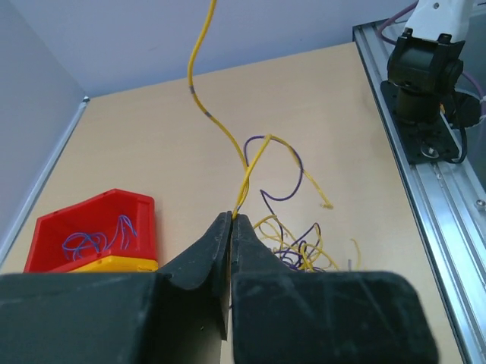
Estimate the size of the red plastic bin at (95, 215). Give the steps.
Actual span ~ 18.4 cm
Edge pixels: (33, 237), (154, 222)
Span in pixels = sqrt((154 - 33)**2 + (237 - 222)**2) = 122 px
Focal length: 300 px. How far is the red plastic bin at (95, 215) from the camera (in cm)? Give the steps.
Distance = focal length * actual span / span in pixels = 300 * 18.4 / 122 = 45.2 cm
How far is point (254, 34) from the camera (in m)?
0.703
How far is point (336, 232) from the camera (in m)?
0.421
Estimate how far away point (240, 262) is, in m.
0.084
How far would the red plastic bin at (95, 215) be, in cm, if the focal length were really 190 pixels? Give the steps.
Distance = focal length * actual span / span in pixels = 190 * 18.4 / 122 = 28.7 cm
